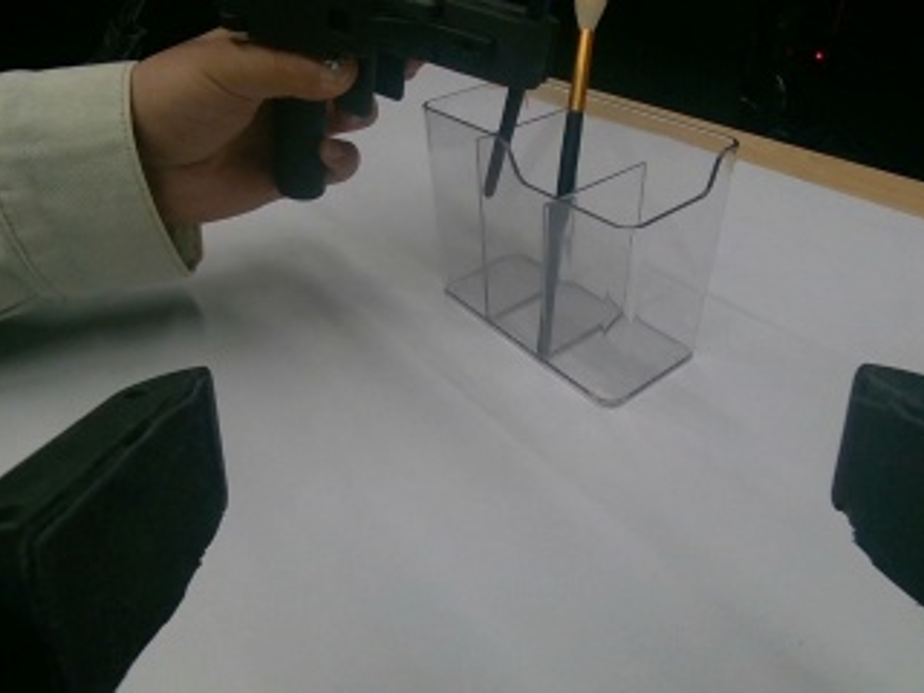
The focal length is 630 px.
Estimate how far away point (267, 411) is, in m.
0.28
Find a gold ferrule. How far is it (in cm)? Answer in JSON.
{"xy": [587, 33], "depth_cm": 27.3}
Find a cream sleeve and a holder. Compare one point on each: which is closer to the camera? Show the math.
Cream sleeve: at (10, 220), depth ≈ 27.3 cm
Holder: at (578, 267), depth ≈ 24.2 cm
Depths: 24.2 < 27.3
Closer to the camera: holder
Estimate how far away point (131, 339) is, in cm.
32.8
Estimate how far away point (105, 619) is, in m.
0.06
